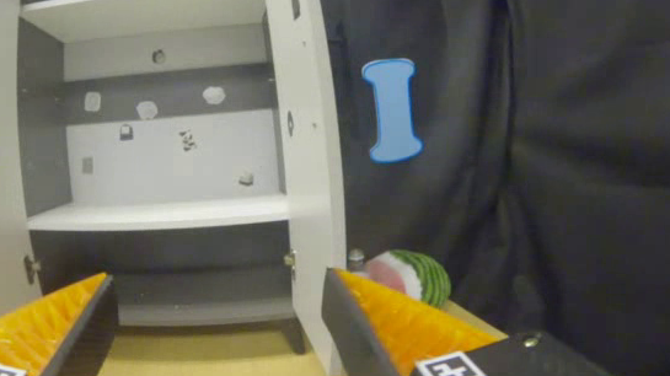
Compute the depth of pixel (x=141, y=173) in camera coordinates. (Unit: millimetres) 842 mm
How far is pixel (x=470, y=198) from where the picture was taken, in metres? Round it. 1.17 m
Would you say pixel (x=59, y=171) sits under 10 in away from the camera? no
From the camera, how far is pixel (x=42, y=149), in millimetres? 620 mm
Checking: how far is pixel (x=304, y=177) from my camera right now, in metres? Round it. 0.49 m
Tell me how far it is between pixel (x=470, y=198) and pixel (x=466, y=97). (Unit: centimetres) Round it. 34 cm
